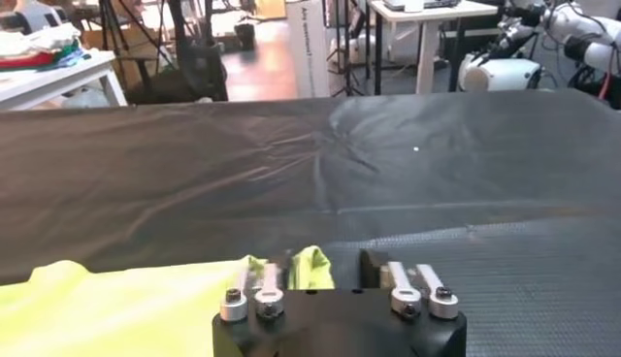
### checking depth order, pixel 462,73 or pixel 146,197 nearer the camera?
Pixel 146,197 is nearer.

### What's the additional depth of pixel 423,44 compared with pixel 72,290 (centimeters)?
101.6 centimeters farther.

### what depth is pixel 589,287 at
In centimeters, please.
Roughly 19.7 centimeters from the viewpoint.

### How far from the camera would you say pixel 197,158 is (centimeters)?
Its depth is about 37.9 centimeters.

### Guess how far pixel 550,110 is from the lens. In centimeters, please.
40.4 centimeters.

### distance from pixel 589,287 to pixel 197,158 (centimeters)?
Roughly 37.1 centimeters.

